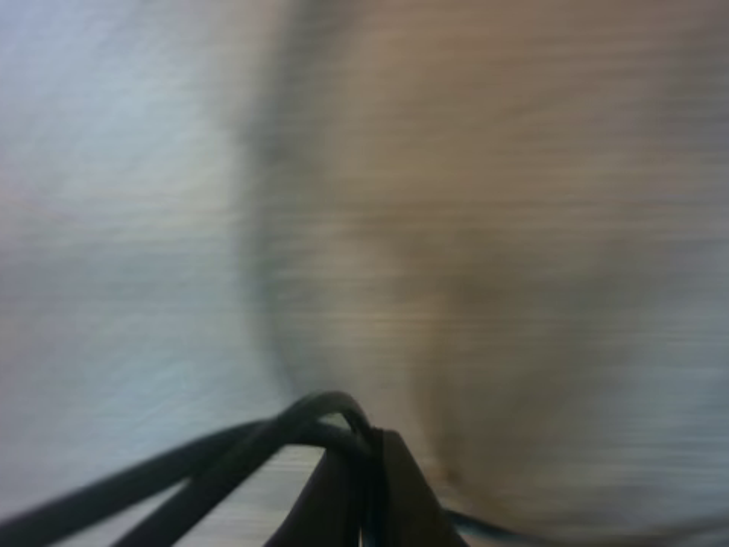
Tell me how far into the scene the spot at x=424, y=269 sits, measured from the camera.
a. 111 mm
b. 205 mm
c. 60 mm
=> a
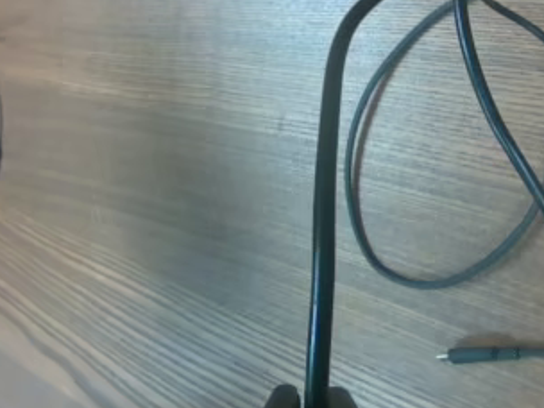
Tell me how far into the scene the spot at x=208, y=407 sits, measured from the camera.
a. 146 mm
b. 421 mm
c. 716 mm
d. 247 mm
=> b
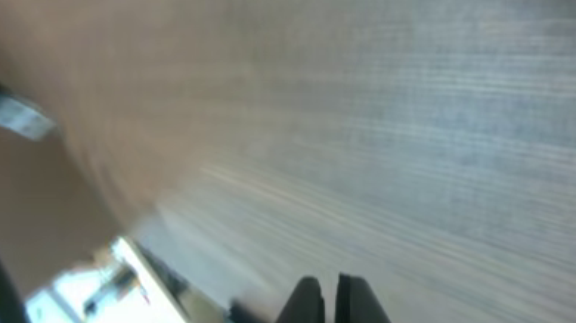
Tell me how far into the scene the spot at x=37, y=205 sits, measured from the camera.
a. 784 mm
b. 1349 mm
c. 455 mm
=> a
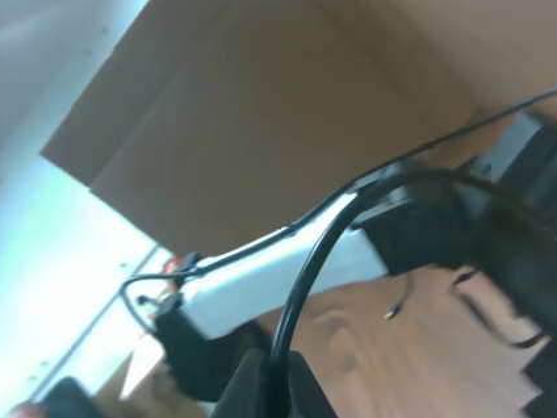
Tell me how far into the scene the spot at x=58, y=338 sits, measured from the camera.
a. 20657 mm
b. 5286 mm
c. 2674 mm
d. 10449 mm
=> c
